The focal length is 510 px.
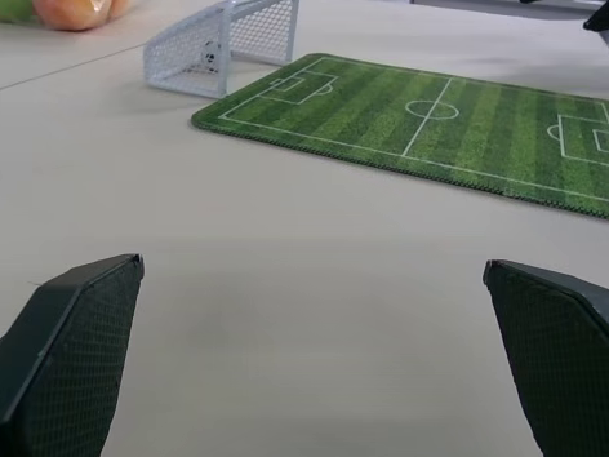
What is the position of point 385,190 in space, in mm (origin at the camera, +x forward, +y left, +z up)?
(230, -36, 17)

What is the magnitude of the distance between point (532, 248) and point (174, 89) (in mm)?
239

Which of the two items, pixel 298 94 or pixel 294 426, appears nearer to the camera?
pixel 294 426

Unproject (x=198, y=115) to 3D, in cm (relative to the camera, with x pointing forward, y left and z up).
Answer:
(28.9, 6.1, 6.4)

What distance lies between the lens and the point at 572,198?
0.230 m

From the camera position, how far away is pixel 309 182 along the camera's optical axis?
0.232m

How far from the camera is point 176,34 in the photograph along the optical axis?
12.26 inches

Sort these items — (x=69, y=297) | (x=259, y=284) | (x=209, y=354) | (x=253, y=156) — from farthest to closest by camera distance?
(x=253, y=156), (x=259, y=284), (x=209, y=354), (x=69, y=297)

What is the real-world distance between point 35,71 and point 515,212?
13.02 inches

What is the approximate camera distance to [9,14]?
468mm

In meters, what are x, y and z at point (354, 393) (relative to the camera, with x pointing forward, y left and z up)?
(0.126, -0.012, -0.041)

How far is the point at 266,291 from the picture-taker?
0.158m

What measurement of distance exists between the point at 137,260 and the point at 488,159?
0.209 m

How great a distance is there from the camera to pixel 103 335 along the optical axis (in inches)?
3.11

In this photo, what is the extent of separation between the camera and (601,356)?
0.224ft

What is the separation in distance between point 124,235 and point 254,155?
0.091 m

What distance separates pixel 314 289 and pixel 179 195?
0.277ft

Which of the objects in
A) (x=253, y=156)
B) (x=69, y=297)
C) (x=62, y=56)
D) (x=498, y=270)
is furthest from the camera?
(x=62, y=56)

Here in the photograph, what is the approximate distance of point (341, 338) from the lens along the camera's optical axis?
0.466 feet

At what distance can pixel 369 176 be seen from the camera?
242 mm

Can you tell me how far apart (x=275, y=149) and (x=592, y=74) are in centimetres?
32.8

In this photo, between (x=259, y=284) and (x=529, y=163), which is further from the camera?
(x=529, y=163)

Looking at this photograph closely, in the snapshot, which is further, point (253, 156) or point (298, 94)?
point (298, 94)
